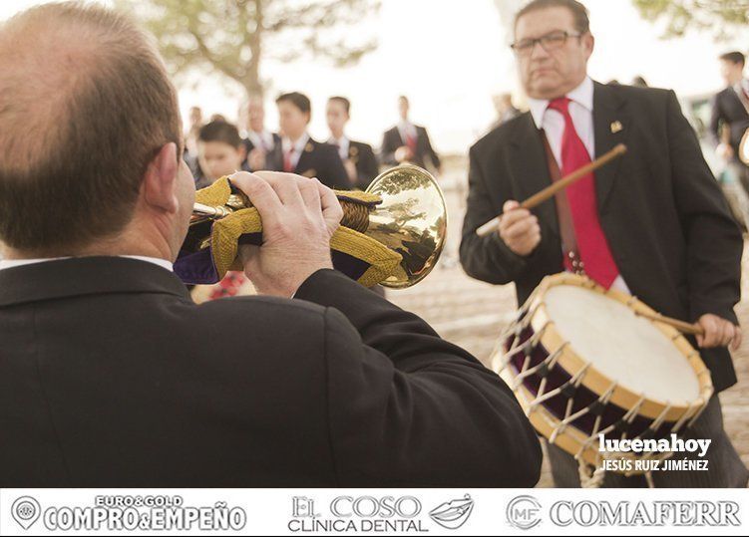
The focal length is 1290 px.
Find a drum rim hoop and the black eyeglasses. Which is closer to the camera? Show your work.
Drum rim hoop: at (600, 378), depth ~ 229.7 cm
Black eyeglasses: at (544, 41), depth ~ 259.7 cm
Depths: 229.7 < 259.7
Closer: drum rim hoop
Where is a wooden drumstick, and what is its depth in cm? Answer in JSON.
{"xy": [558, 187], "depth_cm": 250.8}
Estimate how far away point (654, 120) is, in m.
2.529
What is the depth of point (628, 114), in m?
2.539
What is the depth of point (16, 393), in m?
1.530
